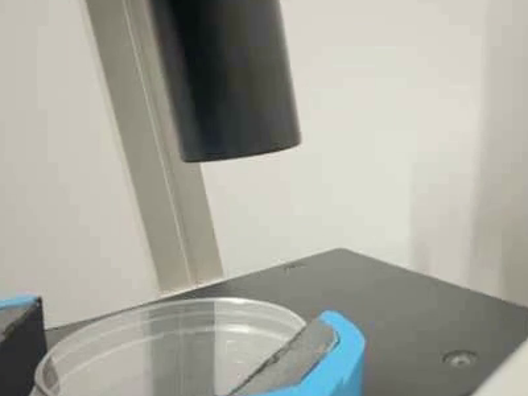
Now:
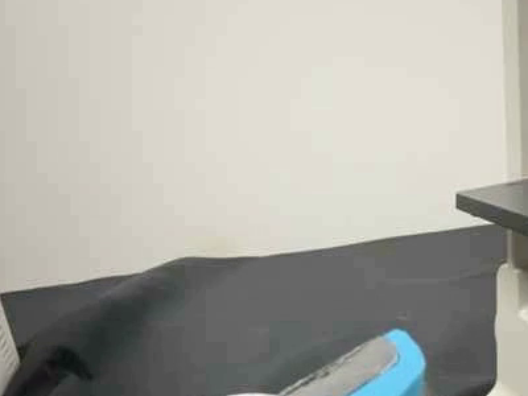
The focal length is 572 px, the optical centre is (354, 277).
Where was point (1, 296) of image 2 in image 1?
out of view
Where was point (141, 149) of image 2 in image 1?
out of view
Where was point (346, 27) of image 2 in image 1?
out of view
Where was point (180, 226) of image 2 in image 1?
out of view
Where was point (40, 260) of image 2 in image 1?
out of view
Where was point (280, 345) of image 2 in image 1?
out of view
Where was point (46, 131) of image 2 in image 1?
out of view
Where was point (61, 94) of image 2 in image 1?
out of view
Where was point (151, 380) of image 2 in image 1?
out of view
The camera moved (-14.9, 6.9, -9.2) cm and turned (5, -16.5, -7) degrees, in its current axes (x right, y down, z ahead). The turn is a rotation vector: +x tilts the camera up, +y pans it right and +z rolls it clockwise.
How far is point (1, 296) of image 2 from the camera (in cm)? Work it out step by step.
In image 1: out of view, so can't triangulate
Depth by eye ≈ 96.7 cm
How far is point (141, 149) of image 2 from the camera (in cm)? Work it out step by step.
In image 1: out of view, so can't triangulate
Depth by eye ≈ 91.8 cm
